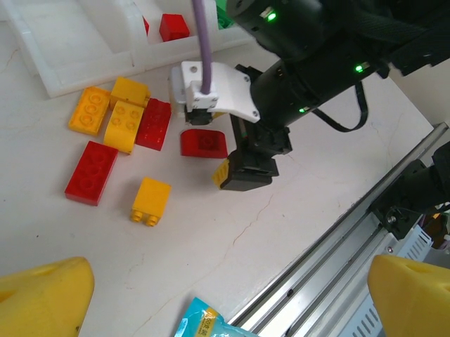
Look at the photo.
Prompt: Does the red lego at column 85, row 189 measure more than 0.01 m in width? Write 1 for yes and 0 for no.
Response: 1

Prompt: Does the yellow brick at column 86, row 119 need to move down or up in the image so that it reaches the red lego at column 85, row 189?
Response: down

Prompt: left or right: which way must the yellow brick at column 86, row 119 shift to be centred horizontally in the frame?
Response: right

